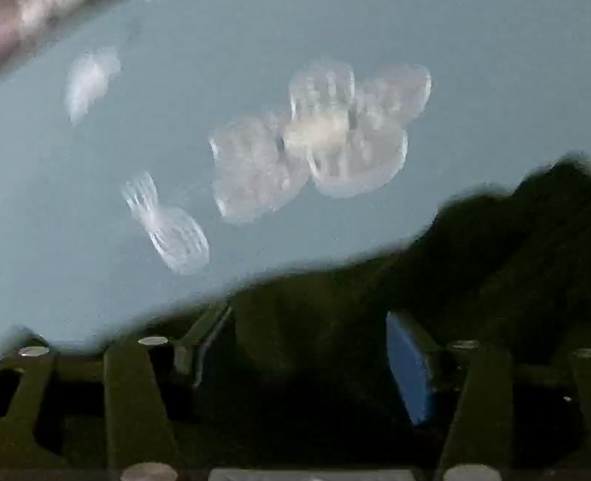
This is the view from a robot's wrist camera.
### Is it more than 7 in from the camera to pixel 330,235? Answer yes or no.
Yes

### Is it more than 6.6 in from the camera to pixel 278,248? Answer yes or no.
Yes

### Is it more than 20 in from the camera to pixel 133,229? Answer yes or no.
No

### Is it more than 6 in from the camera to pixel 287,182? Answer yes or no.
Yes

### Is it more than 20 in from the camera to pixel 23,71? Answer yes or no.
Yes

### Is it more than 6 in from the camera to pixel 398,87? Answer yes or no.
Yes

